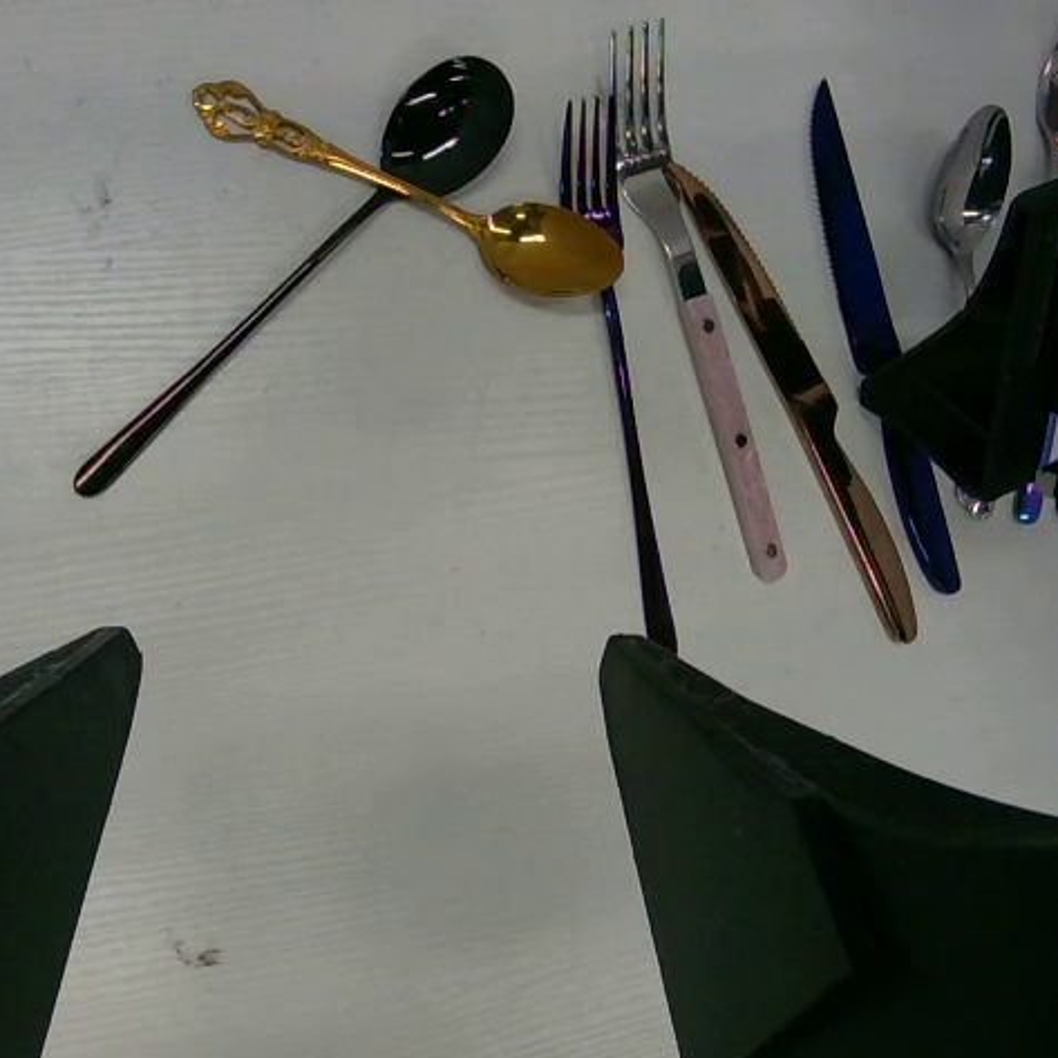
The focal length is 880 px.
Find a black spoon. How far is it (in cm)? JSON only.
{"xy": [450, 121], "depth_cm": 30.3}
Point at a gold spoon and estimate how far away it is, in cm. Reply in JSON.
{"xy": [546, 251], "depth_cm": 31.3}
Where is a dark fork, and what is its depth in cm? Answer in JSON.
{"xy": [591, 184], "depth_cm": 32.7}
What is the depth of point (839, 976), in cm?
7.1
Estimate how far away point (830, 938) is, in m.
0.072
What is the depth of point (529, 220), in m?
0.313
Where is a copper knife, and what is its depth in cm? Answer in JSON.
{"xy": [804, 392], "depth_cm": 34.8}
